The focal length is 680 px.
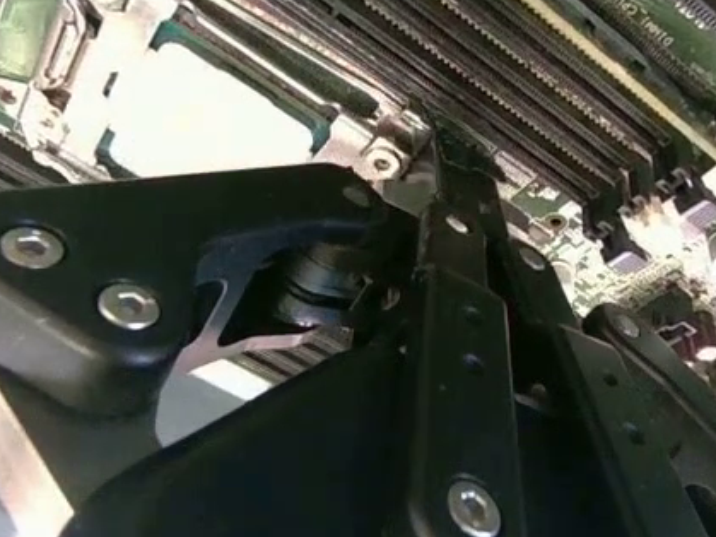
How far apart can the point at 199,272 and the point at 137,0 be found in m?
0.078

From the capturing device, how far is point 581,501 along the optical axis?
7.7 cm

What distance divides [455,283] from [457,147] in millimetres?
62

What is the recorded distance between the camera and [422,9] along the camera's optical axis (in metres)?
0.129

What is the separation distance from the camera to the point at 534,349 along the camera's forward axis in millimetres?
101

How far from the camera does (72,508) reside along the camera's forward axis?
6.4cm

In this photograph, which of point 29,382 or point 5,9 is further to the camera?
point 5,9

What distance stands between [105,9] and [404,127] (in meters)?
0.069

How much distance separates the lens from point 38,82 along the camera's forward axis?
16.0 cm

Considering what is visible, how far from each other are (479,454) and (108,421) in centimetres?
3.8

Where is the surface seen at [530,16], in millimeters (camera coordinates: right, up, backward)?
(33, 48, -124)

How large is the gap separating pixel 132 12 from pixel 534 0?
0.081m

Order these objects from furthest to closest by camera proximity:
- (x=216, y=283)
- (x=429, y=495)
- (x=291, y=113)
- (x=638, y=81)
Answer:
(x=291, y=113)
(x=638, y=81)
(x=216, y=283)
(x=429, y=495)

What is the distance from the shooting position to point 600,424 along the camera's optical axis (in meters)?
0.080

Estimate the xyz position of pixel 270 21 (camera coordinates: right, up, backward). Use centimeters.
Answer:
(-1.8, 5.1, -13.7)

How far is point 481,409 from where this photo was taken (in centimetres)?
7.6

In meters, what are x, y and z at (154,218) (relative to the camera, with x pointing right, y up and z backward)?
(-0.025, 0.006, -0.085)

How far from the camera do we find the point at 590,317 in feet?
0.383

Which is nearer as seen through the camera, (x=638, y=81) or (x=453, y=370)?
(x=453, y=370)

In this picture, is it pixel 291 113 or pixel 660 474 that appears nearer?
pixel 660 474

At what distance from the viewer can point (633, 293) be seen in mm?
175

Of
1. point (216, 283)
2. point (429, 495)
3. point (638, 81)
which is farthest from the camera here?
point (638, 81)

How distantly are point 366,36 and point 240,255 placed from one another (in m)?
0.065
